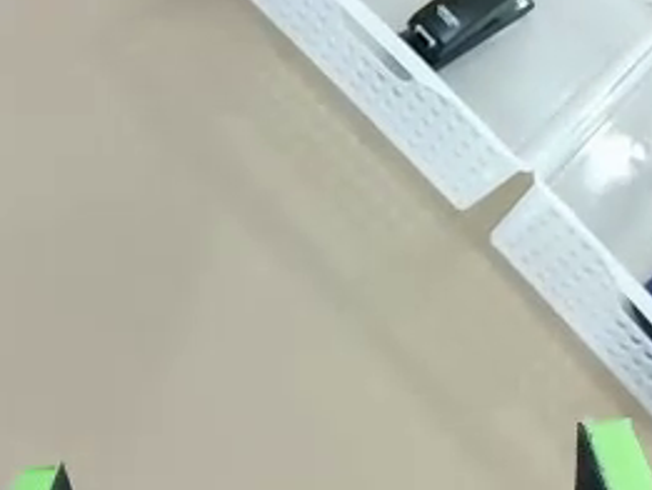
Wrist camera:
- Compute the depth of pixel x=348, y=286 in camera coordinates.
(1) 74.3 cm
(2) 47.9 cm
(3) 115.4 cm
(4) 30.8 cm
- 2
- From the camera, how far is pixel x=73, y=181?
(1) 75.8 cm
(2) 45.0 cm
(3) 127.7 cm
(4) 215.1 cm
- 2
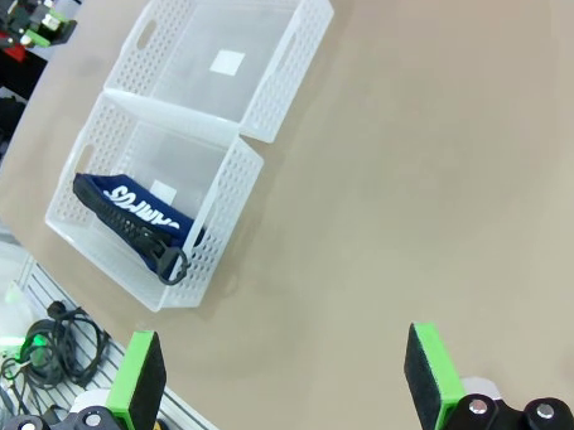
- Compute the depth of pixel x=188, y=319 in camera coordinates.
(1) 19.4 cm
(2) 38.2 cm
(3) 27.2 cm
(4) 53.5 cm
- 4
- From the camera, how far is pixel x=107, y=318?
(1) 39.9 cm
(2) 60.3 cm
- 2
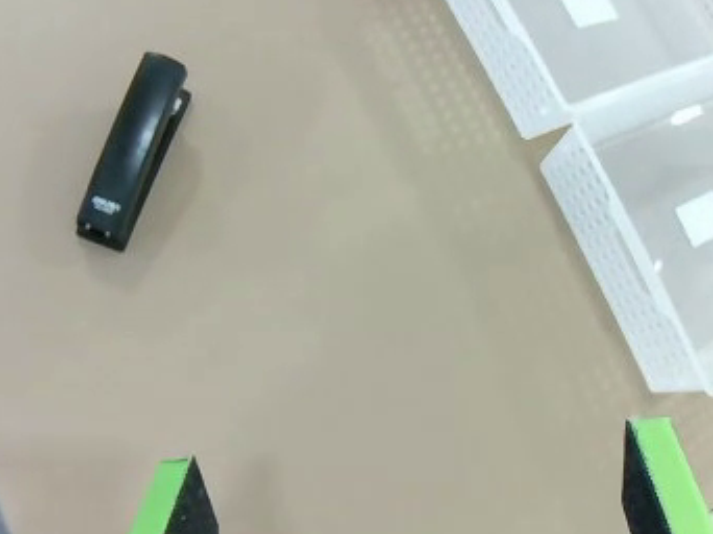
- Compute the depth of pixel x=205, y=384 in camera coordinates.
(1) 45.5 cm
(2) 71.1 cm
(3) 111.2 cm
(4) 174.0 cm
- 1
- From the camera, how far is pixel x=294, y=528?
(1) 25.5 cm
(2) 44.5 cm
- 2
